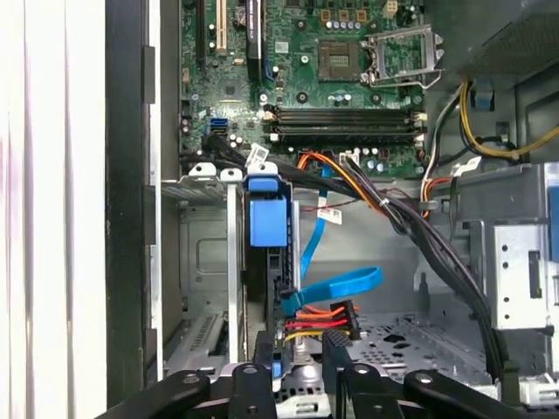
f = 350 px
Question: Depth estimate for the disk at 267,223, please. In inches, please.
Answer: I'd say 7.8 inches.

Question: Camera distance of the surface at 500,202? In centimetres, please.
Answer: Depth: 24.3 centimetres.

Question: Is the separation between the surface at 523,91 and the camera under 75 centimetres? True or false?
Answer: true

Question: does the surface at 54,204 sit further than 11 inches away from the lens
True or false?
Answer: true

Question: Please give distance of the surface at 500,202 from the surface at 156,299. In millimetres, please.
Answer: My estimate is 236 millimetres.

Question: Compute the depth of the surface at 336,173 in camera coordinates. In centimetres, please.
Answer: I'd say 30.0 centimetres.

